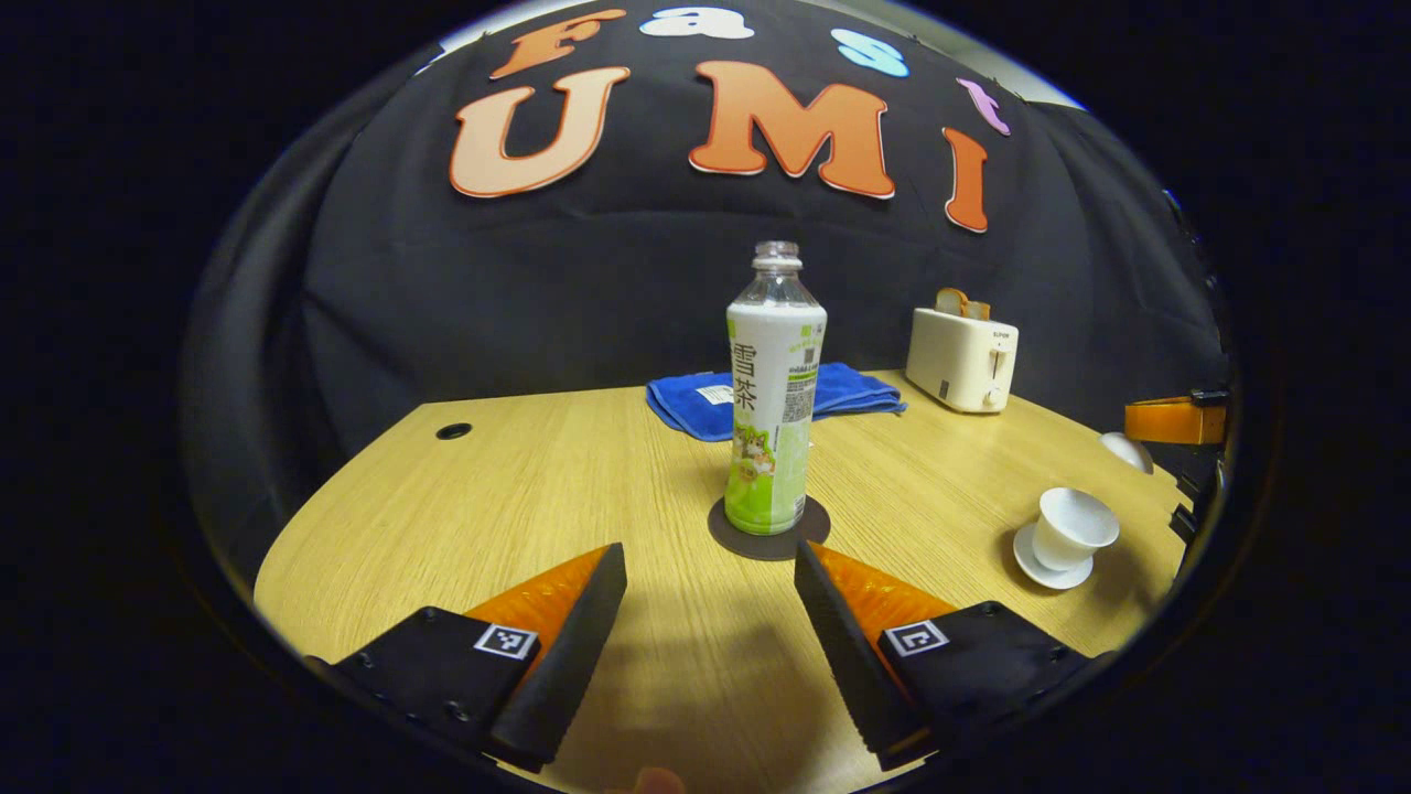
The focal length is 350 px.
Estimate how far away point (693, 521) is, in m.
0.277
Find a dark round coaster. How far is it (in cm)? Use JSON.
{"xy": [762, 547], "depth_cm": 24.1}
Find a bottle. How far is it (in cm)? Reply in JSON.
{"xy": [776, 318], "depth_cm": 18.3}
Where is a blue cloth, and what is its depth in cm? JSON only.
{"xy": [850, 393], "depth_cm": 50.8}
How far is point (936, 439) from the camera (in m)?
0.413
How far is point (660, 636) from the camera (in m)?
0.163
